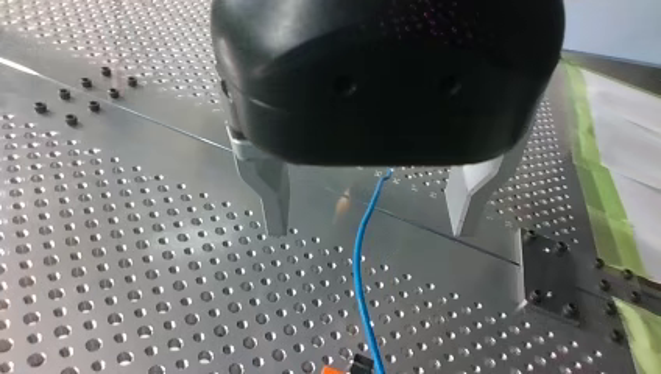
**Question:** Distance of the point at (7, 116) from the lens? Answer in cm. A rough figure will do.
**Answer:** 40 cm

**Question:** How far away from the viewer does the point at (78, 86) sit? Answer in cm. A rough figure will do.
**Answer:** 46 cm

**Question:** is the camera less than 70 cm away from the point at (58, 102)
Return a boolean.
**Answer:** True

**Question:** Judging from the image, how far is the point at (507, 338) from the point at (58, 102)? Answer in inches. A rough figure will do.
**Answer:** 17 in

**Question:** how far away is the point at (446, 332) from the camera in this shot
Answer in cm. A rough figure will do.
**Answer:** 35 cm

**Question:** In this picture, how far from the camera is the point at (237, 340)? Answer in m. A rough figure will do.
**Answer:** 0.30 m

